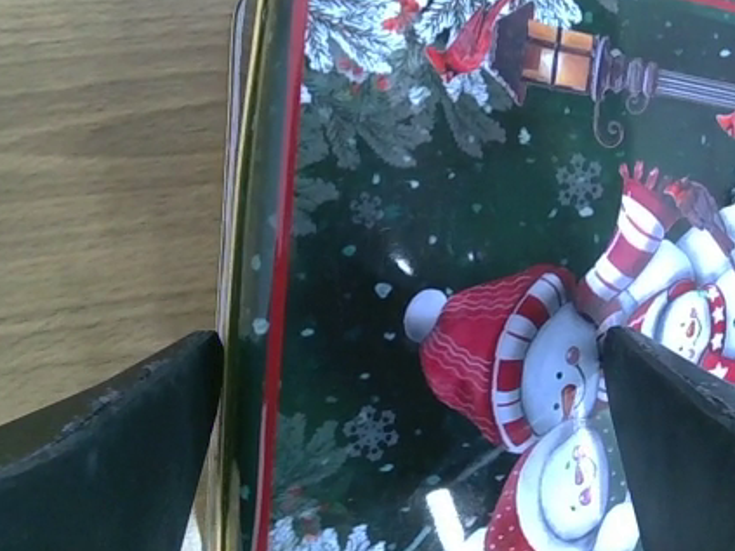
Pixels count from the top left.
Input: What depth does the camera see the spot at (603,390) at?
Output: approximately 16.1 cm
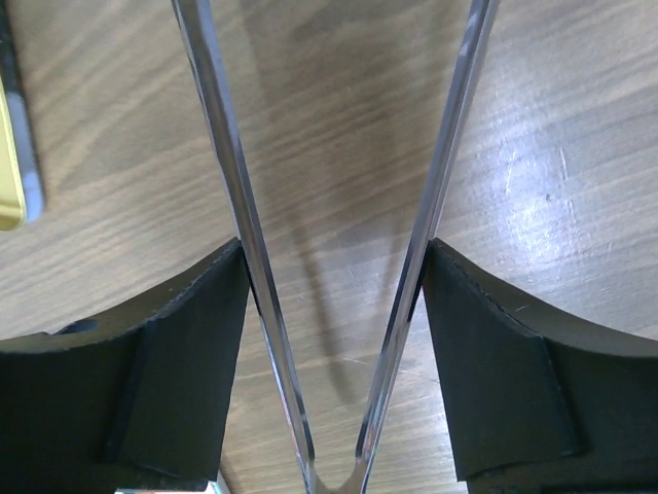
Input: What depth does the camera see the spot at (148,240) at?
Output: approximately 18.8 cm
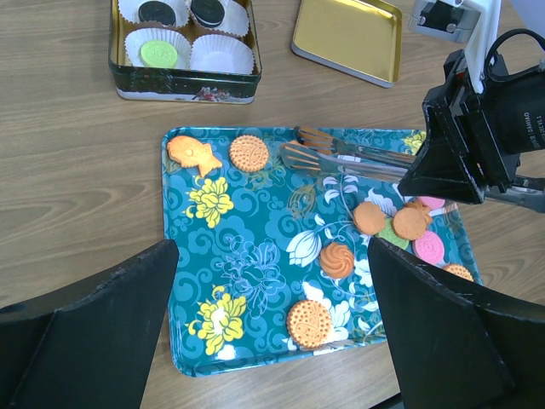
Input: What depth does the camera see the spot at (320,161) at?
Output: approximately 36.5 cm
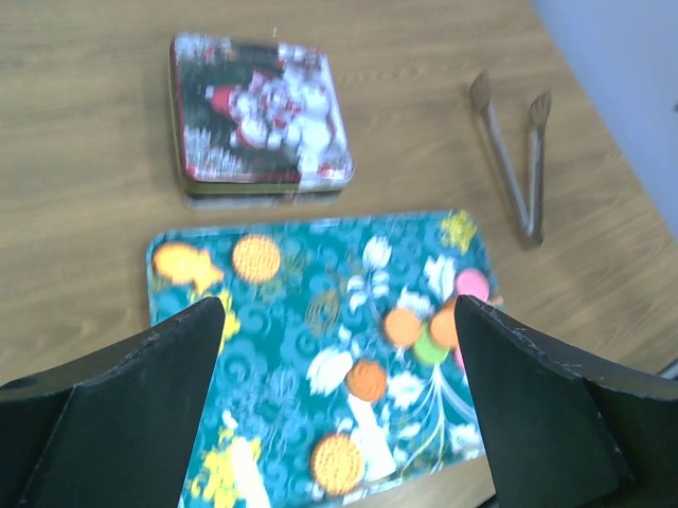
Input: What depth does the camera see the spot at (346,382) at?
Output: approximately 40.6 cm
